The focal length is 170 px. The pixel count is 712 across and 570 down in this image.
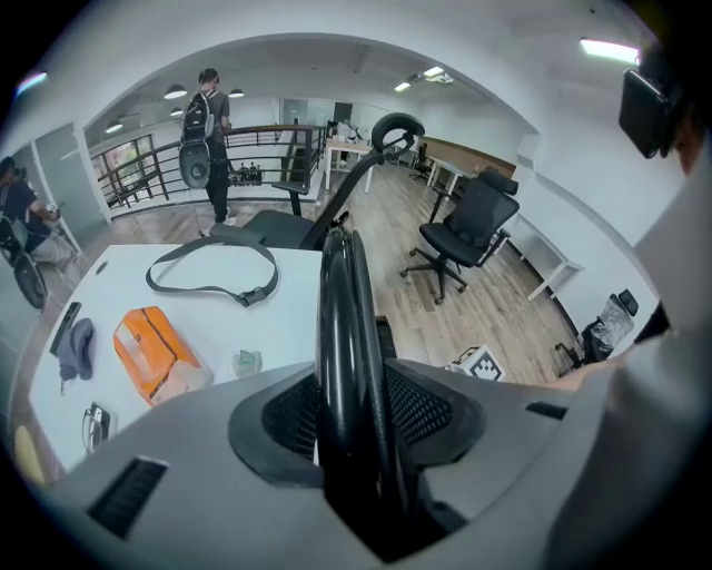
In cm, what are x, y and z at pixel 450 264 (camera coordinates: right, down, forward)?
(104.8, -17.2, 170.5)

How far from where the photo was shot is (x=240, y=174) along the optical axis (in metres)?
2.167

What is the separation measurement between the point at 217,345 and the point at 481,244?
176.0 cm

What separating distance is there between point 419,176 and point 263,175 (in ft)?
14.256

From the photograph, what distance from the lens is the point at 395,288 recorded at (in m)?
1.402

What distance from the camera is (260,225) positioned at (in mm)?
919

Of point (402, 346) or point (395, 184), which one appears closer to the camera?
point (402, 346)

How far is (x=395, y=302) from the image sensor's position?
4.294ft

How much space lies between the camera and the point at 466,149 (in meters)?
3.153

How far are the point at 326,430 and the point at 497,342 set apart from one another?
1.719m

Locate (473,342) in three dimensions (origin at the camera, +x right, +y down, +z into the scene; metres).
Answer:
(0.945, 0.499, 1.134)

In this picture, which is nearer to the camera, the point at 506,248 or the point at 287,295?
the point at 287,295

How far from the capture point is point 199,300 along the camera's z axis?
0.248 m

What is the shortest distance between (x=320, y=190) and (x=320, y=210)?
2.538ft

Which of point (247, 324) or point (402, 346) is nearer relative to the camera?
point (247, 324)

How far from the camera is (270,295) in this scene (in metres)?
0.279

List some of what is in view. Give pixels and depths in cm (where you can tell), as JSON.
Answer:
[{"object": "looped grey strap", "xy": [211, 274], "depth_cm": 28.2}, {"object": "white table", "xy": [278, 324], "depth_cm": 24.8}, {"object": "orange packet", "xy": [155, 350]}, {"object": "black office chair", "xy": [468, 222], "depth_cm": 131.3}]

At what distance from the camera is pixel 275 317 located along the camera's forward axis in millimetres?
254
